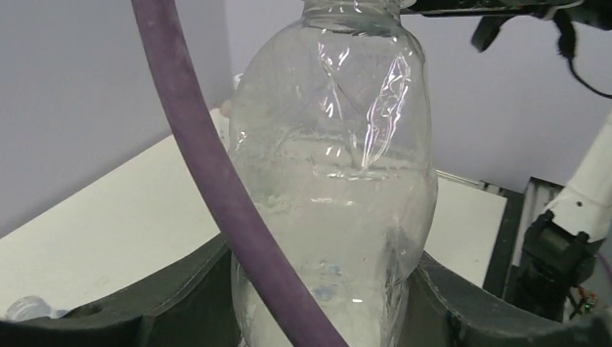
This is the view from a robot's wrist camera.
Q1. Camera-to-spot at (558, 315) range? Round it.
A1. 22 in.

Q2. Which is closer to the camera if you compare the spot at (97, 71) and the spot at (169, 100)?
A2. The spot at (169, 100).

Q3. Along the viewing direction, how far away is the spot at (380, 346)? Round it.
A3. 4 in.

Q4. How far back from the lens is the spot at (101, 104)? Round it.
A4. 31 in.

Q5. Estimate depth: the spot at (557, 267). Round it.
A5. 20 in.

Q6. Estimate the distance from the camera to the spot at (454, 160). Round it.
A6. 35 in.

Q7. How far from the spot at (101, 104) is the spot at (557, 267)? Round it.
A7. 31 in.

